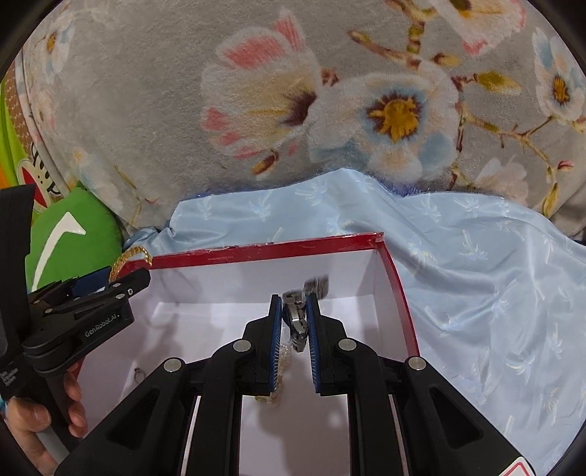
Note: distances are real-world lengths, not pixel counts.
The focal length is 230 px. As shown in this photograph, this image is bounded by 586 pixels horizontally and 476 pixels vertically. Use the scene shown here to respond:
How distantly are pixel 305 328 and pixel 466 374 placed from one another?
6.81 inches

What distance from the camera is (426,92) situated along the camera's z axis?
18.8 centimetres

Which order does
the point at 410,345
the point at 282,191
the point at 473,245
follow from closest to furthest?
the point at 410,345, the point at 473,245, the point at 282,191

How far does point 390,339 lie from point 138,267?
0.308 metres

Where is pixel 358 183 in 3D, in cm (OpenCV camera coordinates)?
(8.1, -7.9, 27.2)

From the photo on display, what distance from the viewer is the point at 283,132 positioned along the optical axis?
10.84 inches

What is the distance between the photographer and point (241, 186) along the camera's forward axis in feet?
1.186

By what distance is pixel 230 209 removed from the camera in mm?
351

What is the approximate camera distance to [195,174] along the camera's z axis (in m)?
0.348

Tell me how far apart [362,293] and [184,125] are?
0.333 metres

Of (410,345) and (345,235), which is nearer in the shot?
(410,345)

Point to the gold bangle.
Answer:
(127, 256)

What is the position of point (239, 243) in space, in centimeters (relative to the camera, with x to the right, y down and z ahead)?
(-7.7, -0.4, 31.3)

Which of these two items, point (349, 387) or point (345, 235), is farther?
point (345, 235)

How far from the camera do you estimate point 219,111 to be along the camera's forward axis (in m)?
0.252

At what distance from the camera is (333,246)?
20.9 centimetres

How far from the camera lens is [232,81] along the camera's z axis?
216 millimetres

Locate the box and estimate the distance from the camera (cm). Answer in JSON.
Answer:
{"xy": [293, 247], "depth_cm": 21.4}

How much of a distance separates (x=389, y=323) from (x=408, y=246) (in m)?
0.094
